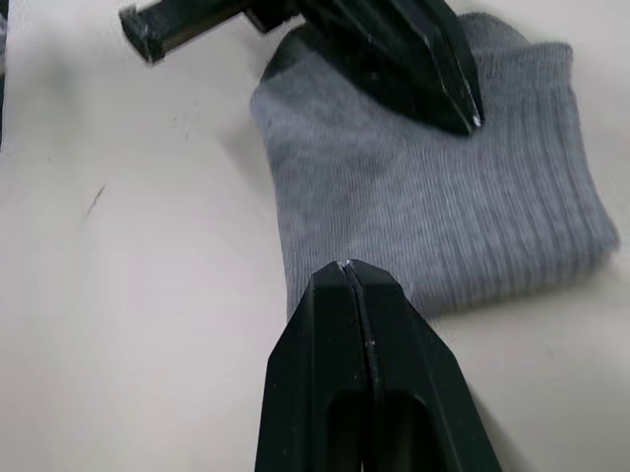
Tell me the distance from the viewpoint to the spot at pixel 481,187. (Unit: cm)
Approximately 10.2 cm

Please identify which of the spot at pixel 7,208 and the spot at pixel 409,52 is nearest the camera.
The spot at pixel 409,52

how far away is the spot at pixel 308,45 from the spot at pixel 362,350
(Unit: cm)
Approximately 13.4 cm

i need the depth for the spot at pixel 16,114
(Unit: cm)
Approximately 20.6 cm

From the camera's point of view, is the spot at pixel 308,45 or the spot at pixel 588,233 farther away?
The spot at pixel 308,45

Give me the range from the camera to the spot at pixel 362,350. (Unit: cm)
Approximately 6.2 cm

